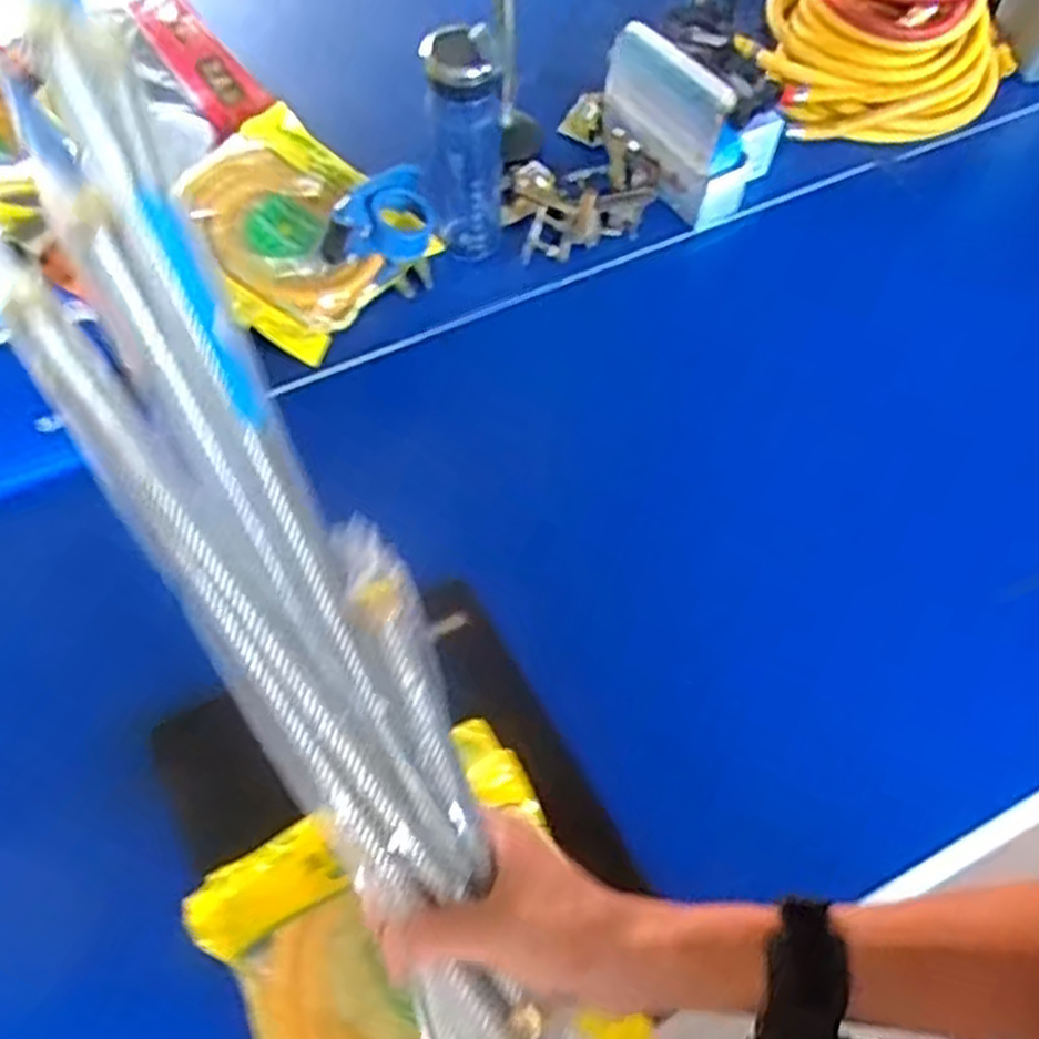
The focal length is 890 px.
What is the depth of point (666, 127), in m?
1.02
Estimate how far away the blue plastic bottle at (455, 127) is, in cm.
96.2
